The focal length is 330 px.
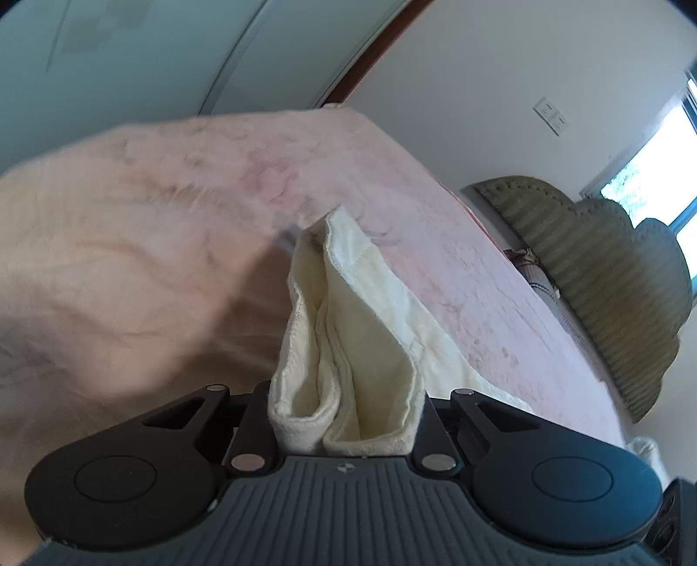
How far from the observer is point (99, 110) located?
1.390 feet

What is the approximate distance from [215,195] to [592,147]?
1.713 m

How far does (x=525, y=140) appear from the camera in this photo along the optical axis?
1.244 metres

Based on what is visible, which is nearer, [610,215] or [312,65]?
[312,65]

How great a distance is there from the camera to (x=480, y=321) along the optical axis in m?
0.442

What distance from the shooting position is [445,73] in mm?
1214

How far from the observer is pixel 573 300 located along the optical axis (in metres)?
1.465

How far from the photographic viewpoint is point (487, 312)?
1.581 feet

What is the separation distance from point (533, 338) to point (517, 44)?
1393 mm

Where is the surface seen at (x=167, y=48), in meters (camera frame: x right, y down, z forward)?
(-0.365, -0.506, 0.445)

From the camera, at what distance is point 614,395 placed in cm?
149.3

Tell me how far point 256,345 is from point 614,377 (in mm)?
2330

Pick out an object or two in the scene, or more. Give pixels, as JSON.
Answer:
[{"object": "pink bed", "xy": [131, 244]}, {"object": "window", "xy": [654, 170]}, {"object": "cream pants", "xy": [349, 348]}]

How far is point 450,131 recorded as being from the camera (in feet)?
4.455

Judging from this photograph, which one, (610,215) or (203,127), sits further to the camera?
(610,215)

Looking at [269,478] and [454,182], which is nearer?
[269,478]

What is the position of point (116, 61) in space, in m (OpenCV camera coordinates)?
(-0.421, -0.429, 0.362)

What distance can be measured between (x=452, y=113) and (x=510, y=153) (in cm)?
33.5
